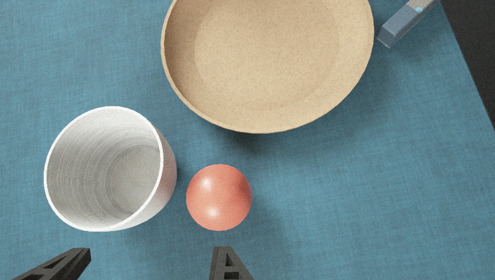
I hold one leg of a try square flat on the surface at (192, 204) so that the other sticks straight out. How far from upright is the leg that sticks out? Approximately 43°.
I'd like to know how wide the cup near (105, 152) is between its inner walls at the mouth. Approximately 6.7 cm.
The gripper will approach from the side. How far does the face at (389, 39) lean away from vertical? Approximately 0°.
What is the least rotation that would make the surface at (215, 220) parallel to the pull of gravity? Approximately 41°.
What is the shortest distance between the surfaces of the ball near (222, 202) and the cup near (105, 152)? Approximately 0.9 cm.
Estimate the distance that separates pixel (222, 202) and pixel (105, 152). Approximately 9.7 cm.
